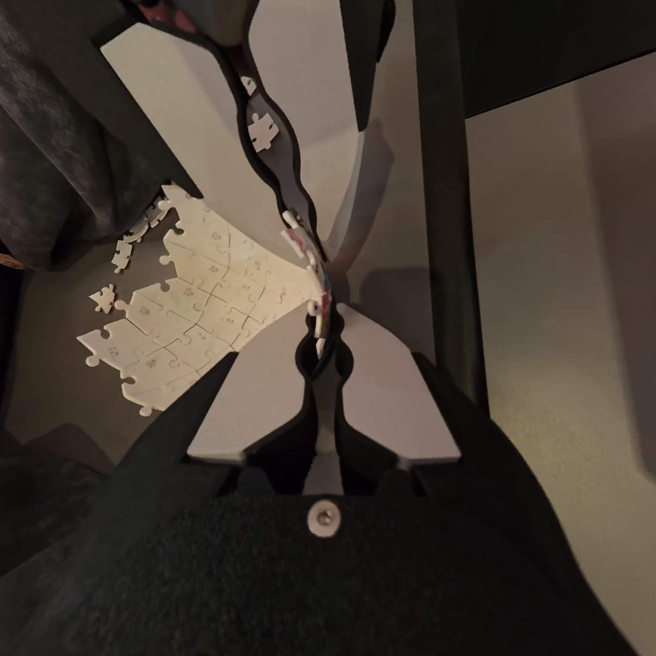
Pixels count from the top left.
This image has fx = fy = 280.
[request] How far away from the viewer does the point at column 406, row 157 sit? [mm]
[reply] 173mm
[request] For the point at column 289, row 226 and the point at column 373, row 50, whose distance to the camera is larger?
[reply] the point at column 289, row 226
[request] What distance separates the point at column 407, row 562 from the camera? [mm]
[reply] 44mm
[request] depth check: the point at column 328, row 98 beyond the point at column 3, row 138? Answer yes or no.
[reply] no
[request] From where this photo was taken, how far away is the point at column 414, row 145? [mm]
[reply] 172mm
